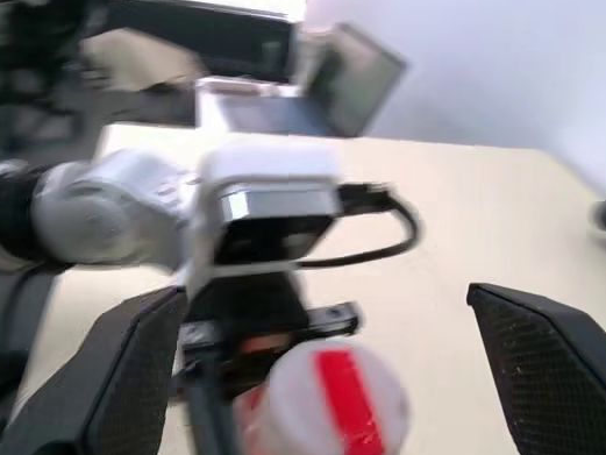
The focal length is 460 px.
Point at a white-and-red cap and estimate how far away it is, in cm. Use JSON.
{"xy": [333, 417], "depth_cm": 11.3}
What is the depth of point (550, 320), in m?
0.076
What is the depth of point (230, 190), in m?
0.153
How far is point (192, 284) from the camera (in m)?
0.194
